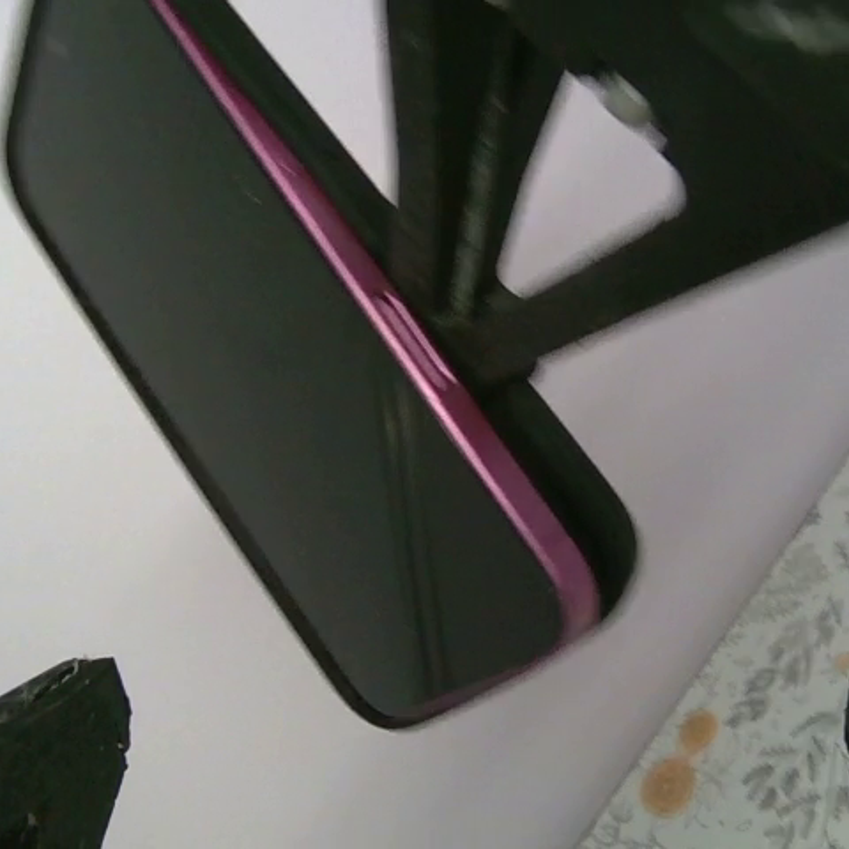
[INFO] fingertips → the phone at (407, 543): 42 mm
